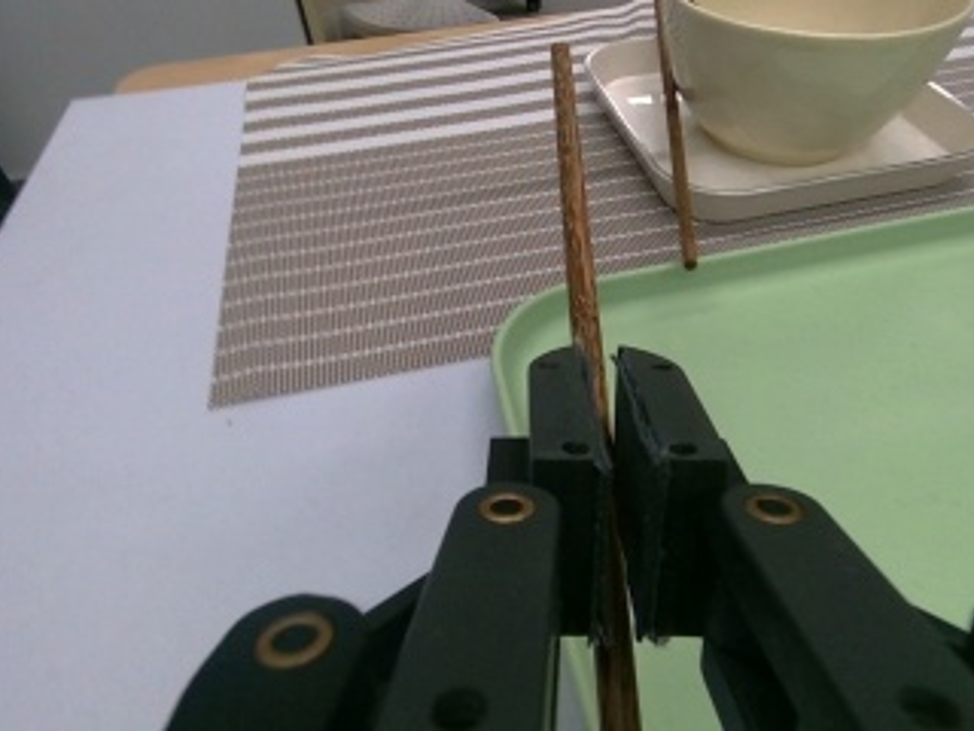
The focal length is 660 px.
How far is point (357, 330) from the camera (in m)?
0.234
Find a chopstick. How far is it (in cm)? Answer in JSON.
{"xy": [613, 647], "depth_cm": 8.8}
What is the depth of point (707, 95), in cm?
27.1
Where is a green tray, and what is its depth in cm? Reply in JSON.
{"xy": [926, 357], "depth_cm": 21.2}
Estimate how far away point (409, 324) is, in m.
0.234
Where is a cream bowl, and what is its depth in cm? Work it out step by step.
Pixel: (802, 71)
Endpoints: (677, 82), (926, 82)
Span in the image = 926 − 677 = 249 px
True span ≈ 9.5 cm
Distance = focal length × true span / span in the image = 660 × 9.5 / 249 = 25.2 cm
